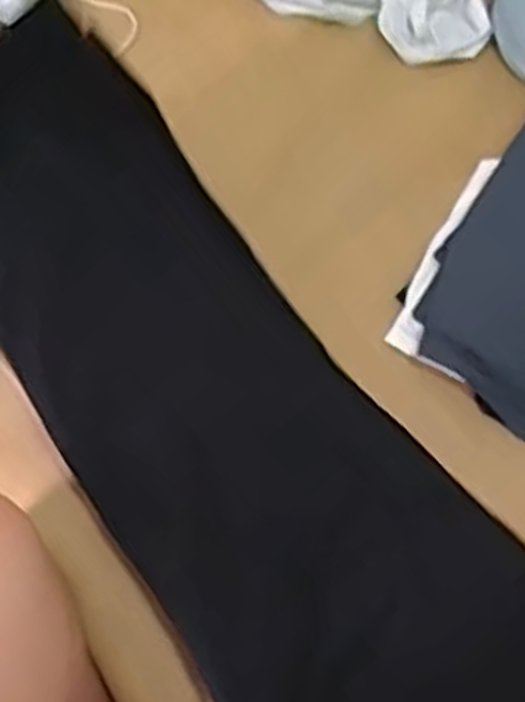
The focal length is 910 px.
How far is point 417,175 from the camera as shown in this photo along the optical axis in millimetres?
922

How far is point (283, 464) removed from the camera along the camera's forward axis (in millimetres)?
655

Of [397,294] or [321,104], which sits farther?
[321,104]

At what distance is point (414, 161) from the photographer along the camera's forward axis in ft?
3.055

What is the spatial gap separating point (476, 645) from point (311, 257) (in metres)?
0.387

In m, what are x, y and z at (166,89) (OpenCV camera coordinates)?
(-0.099, -0.256, 0.975)

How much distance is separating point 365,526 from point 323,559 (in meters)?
0.040

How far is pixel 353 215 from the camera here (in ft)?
2.925

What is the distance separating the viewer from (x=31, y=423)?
2.457ft

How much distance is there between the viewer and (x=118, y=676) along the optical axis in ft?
2.040

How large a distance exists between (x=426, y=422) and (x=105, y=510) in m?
0.279

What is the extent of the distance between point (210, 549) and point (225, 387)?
11.7 centimetres

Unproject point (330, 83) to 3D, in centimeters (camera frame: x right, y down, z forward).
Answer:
(6.6, -26.3, 99.6)

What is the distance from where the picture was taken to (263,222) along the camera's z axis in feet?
2.859

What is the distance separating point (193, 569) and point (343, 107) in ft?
1.756

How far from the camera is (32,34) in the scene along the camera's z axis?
75.2cm

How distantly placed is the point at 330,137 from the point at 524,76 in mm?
209

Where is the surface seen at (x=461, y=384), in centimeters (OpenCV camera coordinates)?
(16.8, 3.2, 78.9)

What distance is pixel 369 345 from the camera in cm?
80.5
